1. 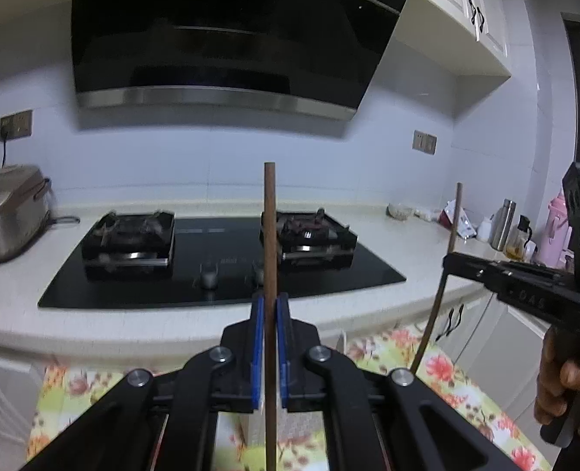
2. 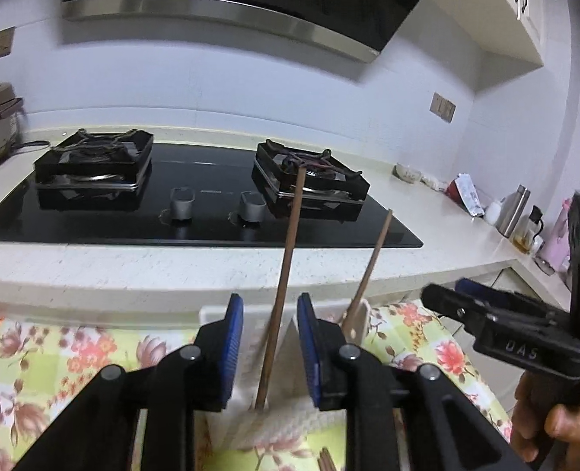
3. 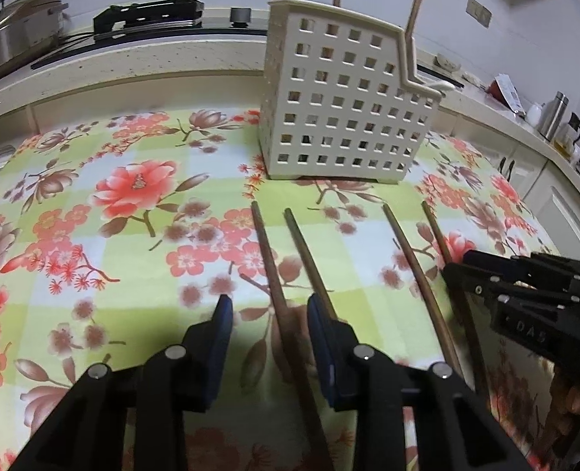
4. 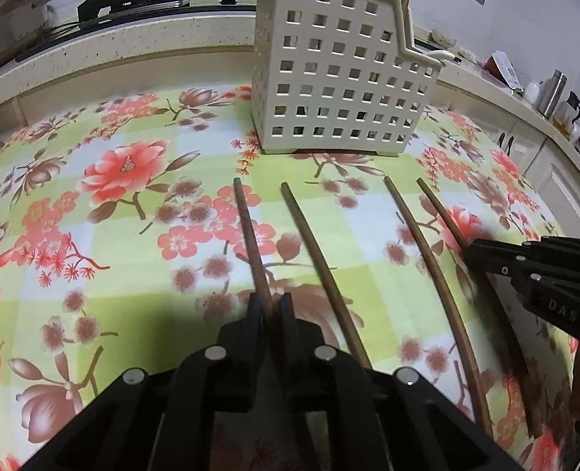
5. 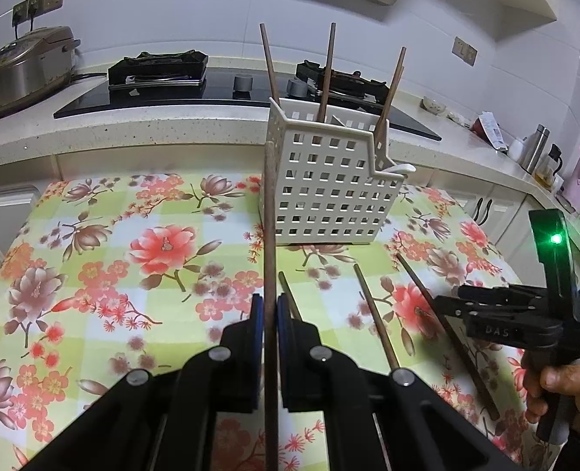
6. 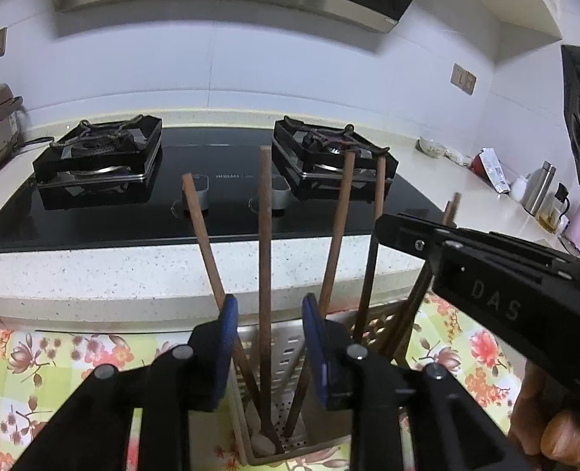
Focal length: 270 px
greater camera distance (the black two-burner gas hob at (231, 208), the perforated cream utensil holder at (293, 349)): the black two-burner gas hob
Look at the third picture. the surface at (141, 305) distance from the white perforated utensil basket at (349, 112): 196 millimetres
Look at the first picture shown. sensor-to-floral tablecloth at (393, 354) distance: 498 millimetres
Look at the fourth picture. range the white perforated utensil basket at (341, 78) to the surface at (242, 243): 135 millimetres
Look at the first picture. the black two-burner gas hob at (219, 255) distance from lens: 608 millimetres
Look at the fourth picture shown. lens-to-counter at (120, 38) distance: 188 millimetres
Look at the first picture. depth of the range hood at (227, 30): 527 millimetres
